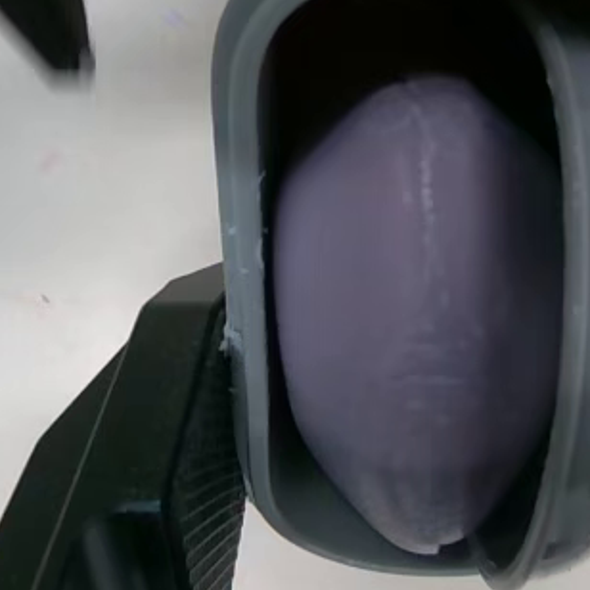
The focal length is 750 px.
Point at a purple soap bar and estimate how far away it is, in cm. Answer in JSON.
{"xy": [420, 221], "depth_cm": 5.7}
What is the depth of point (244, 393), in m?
0.07
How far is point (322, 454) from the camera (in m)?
0.07
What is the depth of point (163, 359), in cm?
6.6
